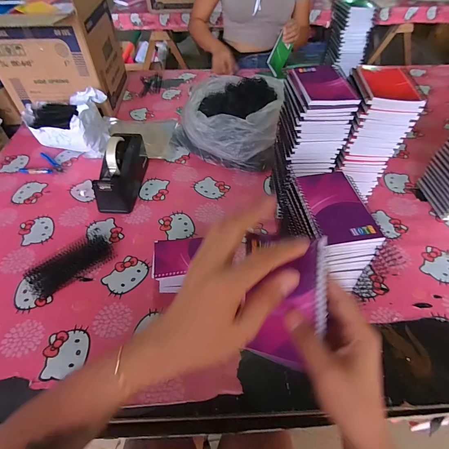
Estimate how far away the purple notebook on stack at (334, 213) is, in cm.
38.0
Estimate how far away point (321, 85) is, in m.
0.463
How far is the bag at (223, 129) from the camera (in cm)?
80.3
